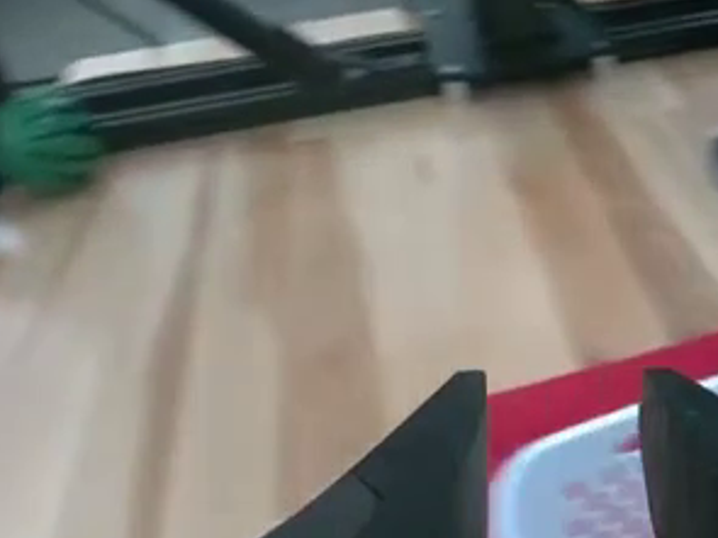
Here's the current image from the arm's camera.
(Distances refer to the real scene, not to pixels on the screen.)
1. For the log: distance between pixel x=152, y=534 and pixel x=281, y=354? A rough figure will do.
4 inches
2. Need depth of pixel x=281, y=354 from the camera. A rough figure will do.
15 inches
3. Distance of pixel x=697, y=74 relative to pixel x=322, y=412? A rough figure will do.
14 inches
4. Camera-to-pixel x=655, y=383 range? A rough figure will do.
4 inches
